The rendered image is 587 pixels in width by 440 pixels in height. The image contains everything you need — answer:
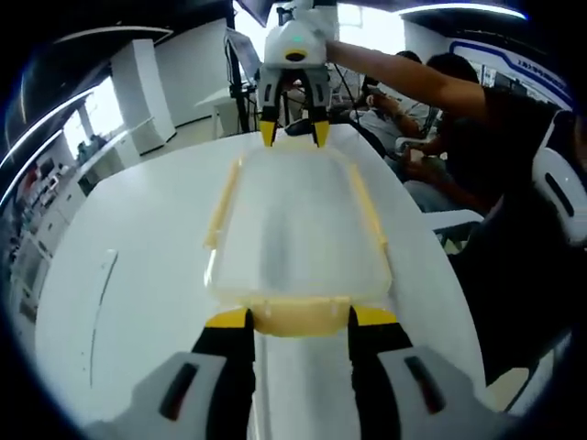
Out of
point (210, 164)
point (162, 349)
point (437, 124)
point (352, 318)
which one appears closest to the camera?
point (352, 318)

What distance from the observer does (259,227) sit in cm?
26.6

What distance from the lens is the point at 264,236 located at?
0.26m

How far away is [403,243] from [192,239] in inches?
12.17

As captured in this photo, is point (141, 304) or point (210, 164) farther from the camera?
point (210, 164)

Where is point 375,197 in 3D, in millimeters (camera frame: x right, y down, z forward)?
(129, -35, 300)

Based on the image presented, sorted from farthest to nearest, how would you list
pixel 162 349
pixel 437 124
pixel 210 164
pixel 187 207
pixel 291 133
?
1. pixel 437 124
2. pixel 291 133
3. pixel 210 164
4. pixel 187 207
5. pixel 162 349

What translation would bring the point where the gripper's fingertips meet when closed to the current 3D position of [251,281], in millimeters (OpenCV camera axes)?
(-49, 20, 79)

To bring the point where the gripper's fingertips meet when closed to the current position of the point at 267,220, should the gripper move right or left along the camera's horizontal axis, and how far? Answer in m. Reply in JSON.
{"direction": "left", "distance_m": 0.041}

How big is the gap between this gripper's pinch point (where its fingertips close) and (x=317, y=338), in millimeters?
83

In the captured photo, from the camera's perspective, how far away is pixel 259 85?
211 mm

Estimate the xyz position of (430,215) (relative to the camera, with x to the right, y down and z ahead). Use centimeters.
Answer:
(29.8, -0.6, 36.0)

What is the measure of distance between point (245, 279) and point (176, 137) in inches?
166.48

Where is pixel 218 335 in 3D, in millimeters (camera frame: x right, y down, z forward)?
(-37, 55, 74)

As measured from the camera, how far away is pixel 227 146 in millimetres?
500

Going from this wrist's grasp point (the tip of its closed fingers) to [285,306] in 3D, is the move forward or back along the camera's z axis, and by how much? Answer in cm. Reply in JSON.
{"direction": "back", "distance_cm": 2.0}

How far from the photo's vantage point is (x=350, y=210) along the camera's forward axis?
27.4 cm

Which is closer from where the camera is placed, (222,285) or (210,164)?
(222,285)

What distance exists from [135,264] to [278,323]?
0.981 ft

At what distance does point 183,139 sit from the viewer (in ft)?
9.70

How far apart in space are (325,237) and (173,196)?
13.16 inches

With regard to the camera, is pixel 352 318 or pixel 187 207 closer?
pixel 352 318

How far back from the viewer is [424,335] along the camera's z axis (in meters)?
0.15

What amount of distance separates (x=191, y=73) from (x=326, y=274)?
5080 mm

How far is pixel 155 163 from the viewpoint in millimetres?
517

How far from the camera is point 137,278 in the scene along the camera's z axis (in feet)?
0.72

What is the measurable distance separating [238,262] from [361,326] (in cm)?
18.1
